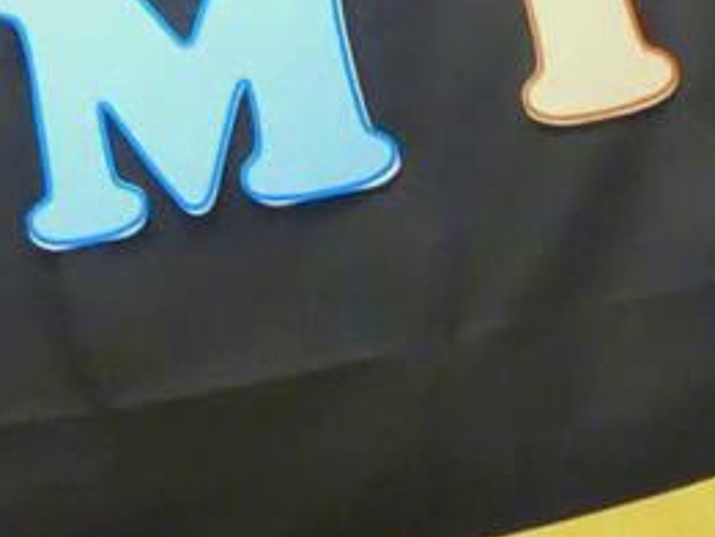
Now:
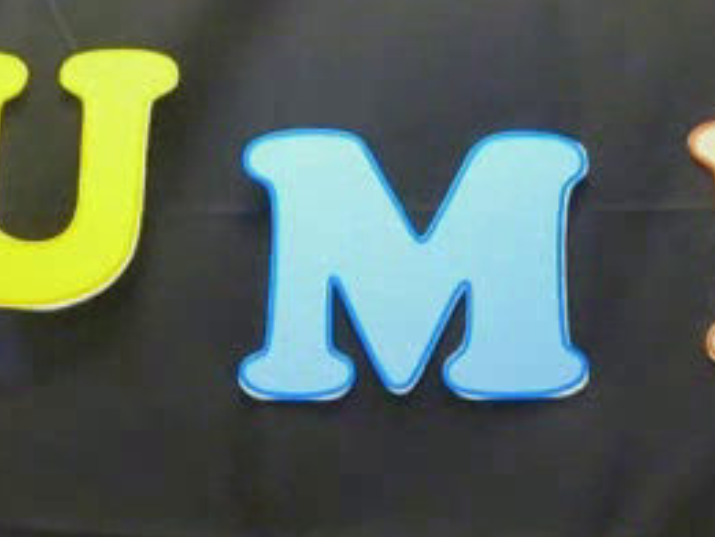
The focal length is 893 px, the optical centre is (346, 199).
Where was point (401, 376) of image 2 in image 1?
[197, 195]
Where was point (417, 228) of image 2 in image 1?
[181, 34]
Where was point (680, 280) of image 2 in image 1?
[479, 40]
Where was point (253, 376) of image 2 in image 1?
[43, 227]
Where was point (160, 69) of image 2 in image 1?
out of view
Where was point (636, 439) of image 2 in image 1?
[468, 220]
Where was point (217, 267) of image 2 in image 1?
out of view
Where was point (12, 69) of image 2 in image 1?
out of view
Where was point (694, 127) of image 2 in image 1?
out of view
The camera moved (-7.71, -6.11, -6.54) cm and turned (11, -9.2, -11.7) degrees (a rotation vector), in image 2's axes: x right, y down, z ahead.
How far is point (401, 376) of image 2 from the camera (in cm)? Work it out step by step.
Match in image 1: (197, 195)
Lens distortion: too large to triangulate
Estimated depth ≈ 88.5 cm
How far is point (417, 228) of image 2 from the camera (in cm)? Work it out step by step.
Match in image 1: (181, 34)
Lens distortion: too large to triangulate
Estimated depth ≈ 91.1 cm
